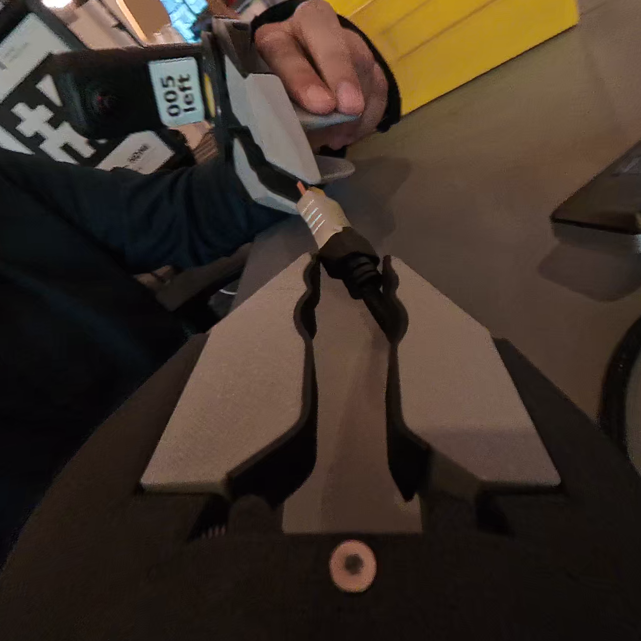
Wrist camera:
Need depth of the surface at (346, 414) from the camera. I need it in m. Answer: 0.218
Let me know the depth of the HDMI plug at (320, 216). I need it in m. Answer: 0.149
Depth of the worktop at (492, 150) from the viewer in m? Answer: 0.263
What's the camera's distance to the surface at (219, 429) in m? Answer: 0.075
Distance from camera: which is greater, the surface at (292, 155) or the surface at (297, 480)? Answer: surface at (292, 155)
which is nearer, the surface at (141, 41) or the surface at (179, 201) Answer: surface at (179, 201)
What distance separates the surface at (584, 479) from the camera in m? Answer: 0.063
